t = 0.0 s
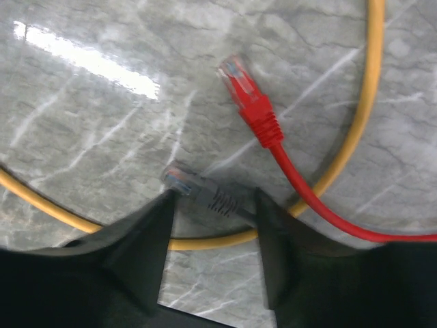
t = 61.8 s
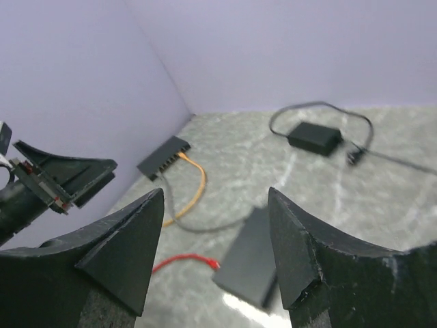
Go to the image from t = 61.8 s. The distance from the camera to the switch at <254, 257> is 45 cm.
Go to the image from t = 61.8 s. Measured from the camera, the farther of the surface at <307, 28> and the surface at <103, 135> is the surface at <103, 135>.
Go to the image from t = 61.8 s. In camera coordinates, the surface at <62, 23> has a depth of 68 cm.
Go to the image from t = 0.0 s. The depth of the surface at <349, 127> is 14 cm.
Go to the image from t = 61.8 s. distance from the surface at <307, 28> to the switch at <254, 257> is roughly 48 cm
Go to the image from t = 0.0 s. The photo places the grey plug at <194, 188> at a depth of 14 cm.
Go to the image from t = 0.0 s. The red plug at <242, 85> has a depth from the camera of 12 cm.
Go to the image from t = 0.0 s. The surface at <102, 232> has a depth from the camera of 9 cm.
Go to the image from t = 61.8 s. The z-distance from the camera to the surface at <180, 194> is 69 cm.
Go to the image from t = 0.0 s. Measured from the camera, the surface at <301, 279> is 6 cm away.
